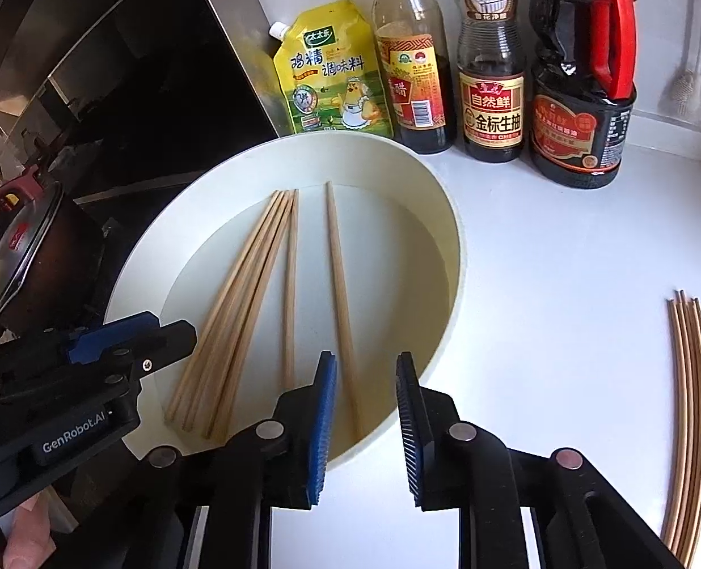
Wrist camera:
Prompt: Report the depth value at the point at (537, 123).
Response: About 26 centimetres.

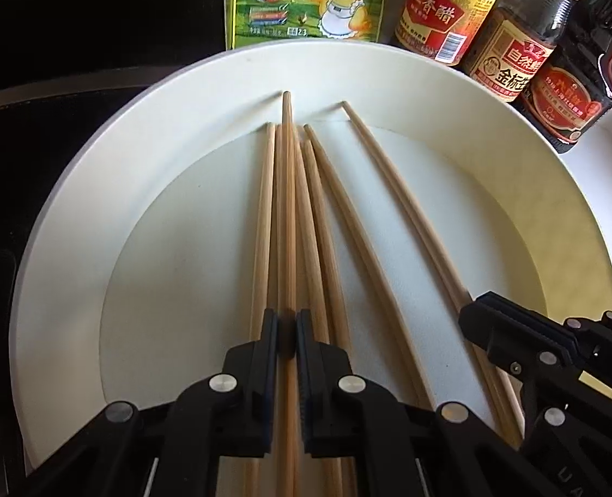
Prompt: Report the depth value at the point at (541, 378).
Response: About 9 centimetres.

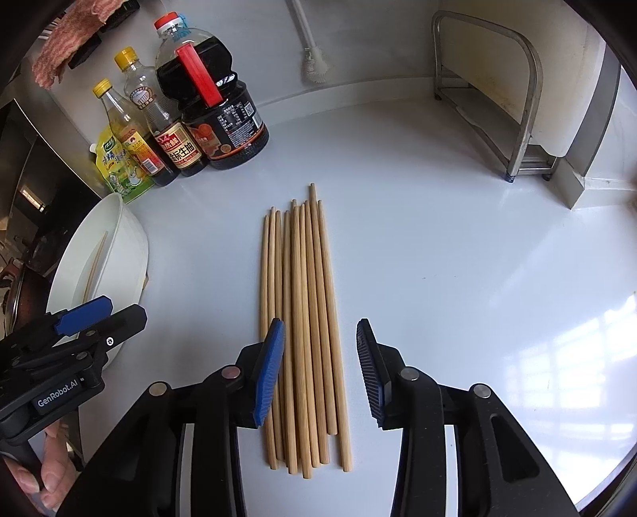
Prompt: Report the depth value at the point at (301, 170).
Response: About 28 centimetres.

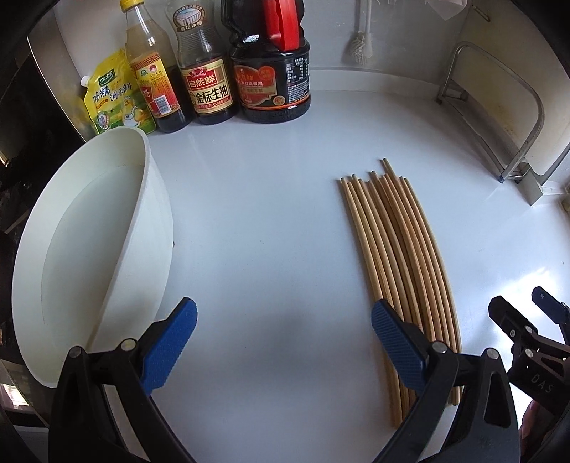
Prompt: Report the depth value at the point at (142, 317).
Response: About 13 centimetres.

